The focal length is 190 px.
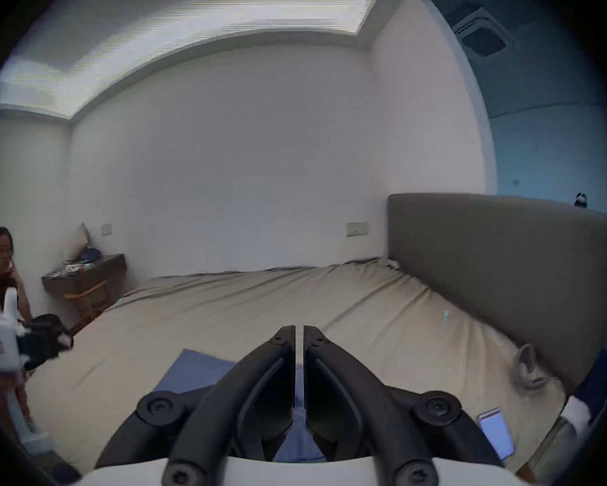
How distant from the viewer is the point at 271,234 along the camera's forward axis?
1339 millimetres

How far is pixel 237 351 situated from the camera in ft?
1.92

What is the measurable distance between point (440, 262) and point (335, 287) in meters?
0.58

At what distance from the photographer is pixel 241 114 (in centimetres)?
112.9

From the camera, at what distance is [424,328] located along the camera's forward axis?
0.61 meters

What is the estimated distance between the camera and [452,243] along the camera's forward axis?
0.73 meters

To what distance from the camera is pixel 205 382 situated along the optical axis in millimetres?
435

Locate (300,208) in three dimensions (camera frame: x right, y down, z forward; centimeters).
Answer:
(-2.2, -23.8, 132.3)

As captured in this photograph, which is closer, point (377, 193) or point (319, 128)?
point (319, 128)

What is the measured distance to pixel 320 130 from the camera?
121.4cm

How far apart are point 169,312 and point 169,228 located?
709mm

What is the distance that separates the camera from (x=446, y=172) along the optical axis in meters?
0.83

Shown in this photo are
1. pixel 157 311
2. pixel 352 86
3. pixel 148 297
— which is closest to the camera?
pixel 157 311

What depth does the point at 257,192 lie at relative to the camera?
1268mm

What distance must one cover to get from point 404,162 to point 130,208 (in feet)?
7.30

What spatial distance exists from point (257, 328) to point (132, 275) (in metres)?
1.48

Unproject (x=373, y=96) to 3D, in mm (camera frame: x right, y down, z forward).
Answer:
(547, -1137, 1172)

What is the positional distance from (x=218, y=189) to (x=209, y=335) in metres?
0.96

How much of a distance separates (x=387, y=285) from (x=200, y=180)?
54.50 inches

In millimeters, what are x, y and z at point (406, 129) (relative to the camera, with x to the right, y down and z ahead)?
(744, -822, 1123)

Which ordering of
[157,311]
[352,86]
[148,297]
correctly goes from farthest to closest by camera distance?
1. [352,86]
2. [148,297]
3. [157,311]

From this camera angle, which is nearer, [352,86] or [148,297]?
[148,297]

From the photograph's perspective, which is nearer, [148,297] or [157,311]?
[157,311]
